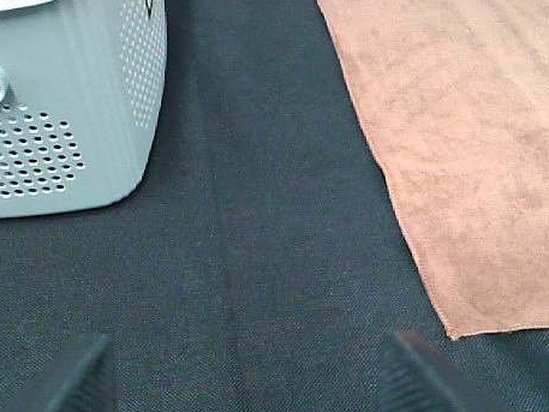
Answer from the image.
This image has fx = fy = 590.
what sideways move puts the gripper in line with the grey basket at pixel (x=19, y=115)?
Just about 14cm to the left.
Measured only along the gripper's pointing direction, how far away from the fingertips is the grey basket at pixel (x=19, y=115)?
About 27cm.
